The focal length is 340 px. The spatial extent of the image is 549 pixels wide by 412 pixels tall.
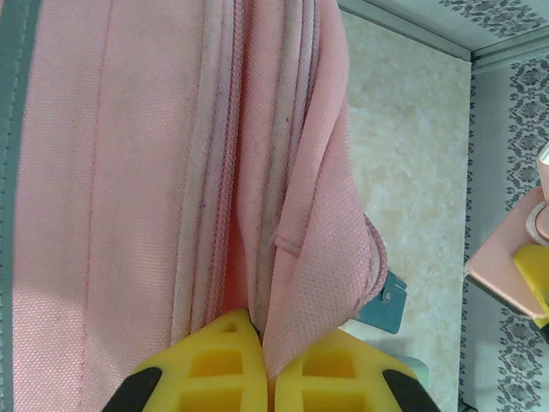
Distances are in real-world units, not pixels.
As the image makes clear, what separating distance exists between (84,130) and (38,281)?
0.057 meters

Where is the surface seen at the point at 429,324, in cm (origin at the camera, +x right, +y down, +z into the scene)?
(28.7, 20.7, 59.8)

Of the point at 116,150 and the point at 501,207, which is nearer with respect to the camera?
the point at 116,150

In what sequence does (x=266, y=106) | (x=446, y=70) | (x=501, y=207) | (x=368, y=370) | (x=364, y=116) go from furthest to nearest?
(x=501, y=207) > (x=446, y=70) > (x=364, y=116) > (x=266, y=106) > (x=368, y=370)

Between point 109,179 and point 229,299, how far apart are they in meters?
0.059

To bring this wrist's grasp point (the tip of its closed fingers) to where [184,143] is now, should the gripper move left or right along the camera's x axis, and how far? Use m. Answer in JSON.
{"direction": "left", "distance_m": 0.026}

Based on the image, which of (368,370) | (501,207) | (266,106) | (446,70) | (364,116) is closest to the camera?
(368,370)

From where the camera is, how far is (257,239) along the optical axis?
90 millimetres

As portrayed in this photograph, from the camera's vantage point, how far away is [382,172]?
1.673ft

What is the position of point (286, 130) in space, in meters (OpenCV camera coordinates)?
(0.004, -0.020, 0.087)

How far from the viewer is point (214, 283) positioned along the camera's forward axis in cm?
10.0

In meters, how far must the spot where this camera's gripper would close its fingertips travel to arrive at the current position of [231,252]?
0.026

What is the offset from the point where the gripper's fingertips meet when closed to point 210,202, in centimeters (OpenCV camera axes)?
(-1.8, -3.6, 0.4)

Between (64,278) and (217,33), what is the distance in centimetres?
9.9

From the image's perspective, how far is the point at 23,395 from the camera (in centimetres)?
11.9

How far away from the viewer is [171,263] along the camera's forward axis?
4.03 inches

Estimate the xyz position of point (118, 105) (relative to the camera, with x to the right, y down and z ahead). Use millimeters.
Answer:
(-52, -36, 115)

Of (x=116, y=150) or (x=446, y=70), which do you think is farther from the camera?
(x=446, y=70)

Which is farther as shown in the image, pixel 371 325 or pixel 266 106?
pixel 371 325

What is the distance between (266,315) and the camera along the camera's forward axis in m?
0.087

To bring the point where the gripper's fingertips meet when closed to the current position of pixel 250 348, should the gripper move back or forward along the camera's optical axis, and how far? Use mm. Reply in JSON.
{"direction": "back", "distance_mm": 22}

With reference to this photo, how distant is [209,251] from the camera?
99mm

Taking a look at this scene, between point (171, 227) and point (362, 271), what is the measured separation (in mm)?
58

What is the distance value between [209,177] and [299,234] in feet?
0.108

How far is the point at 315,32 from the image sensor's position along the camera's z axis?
0.087 metres

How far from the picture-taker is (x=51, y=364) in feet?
0.394

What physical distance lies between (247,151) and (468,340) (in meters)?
0.817
